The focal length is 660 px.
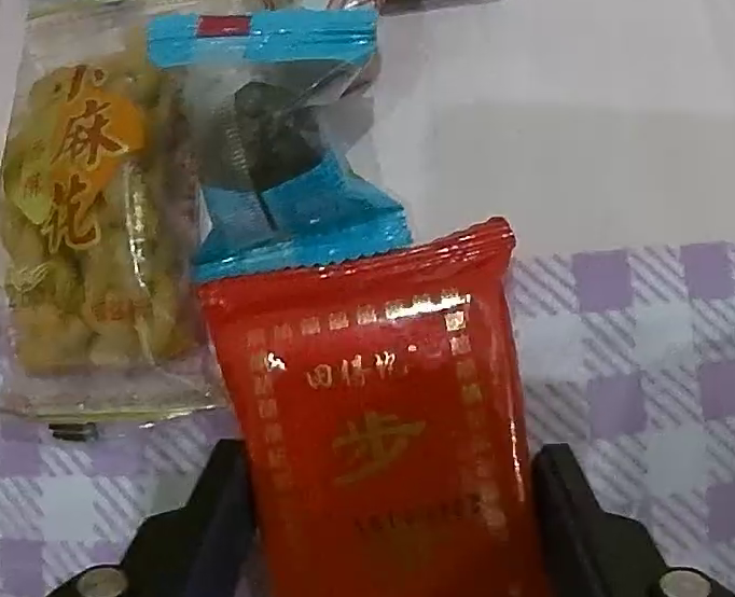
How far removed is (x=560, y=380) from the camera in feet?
0.421

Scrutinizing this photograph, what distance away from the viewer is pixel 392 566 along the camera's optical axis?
0.349ft

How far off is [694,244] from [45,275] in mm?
135

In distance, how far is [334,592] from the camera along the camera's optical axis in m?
0.106

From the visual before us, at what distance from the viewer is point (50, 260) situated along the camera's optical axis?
117 mm

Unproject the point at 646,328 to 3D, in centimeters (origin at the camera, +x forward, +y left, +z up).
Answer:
(13.0, -5.8, -0.6)

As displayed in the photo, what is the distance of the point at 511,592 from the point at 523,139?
0.305 ft

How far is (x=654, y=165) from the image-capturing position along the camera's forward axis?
0.451ft

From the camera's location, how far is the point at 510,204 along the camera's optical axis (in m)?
0.137

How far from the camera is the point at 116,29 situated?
0.143 m

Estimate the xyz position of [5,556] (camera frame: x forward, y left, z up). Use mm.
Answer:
(123, 80, -57)

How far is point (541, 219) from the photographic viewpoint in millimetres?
136

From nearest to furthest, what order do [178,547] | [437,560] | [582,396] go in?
[178,547], [437,560], [582,396]

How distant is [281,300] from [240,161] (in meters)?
0.026

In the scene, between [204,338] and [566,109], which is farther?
[566,109]

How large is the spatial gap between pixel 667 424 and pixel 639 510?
0.019 meters

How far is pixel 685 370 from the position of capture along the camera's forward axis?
5.02 inches

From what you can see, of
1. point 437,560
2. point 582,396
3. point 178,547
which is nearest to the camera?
point 178,547

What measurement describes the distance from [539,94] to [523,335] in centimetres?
5.6

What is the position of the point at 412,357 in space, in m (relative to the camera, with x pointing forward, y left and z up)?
(0.113, -0.008, -0.010)

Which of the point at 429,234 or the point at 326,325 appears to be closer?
the point at 326,325

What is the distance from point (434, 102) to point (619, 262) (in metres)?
0.053

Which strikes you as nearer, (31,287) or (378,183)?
(31,287)
